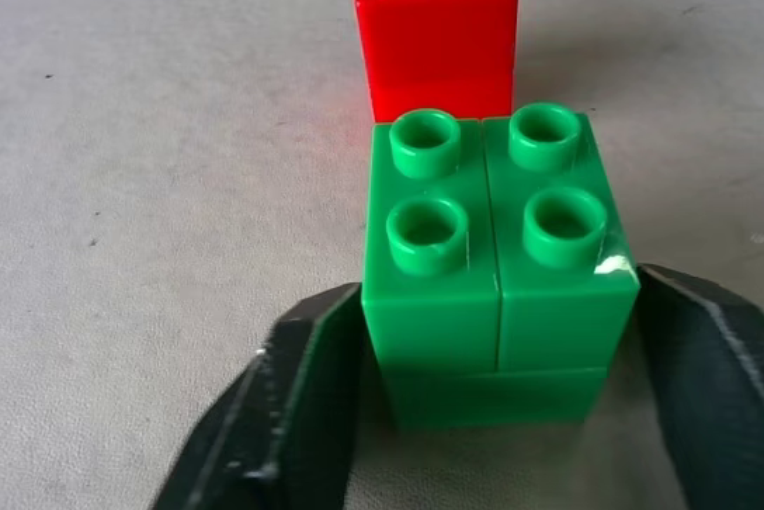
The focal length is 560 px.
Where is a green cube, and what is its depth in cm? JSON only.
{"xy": [569, 280], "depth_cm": 6.8}
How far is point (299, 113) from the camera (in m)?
0.13
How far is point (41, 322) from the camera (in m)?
0.10
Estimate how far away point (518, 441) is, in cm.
8.4
